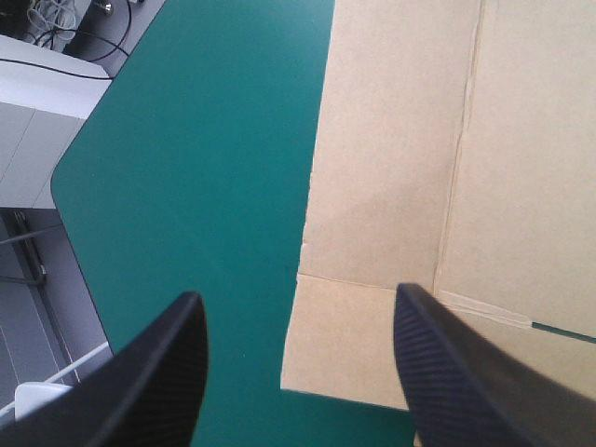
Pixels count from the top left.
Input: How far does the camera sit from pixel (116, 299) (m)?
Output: Roughly 0.521 meters from the viewpoint.
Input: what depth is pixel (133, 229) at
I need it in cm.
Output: Looks like 51.2 centimeters.
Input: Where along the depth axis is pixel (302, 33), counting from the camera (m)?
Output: It's about 0.397 meters away.
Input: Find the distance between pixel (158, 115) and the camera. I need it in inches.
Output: Pixel (158, 115) sits about 19.6 inches away.
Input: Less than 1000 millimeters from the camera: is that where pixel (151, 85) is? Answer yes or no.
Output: yes
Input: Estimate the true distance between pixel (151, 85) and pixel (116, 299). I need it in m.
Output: Around 0.242 meters.
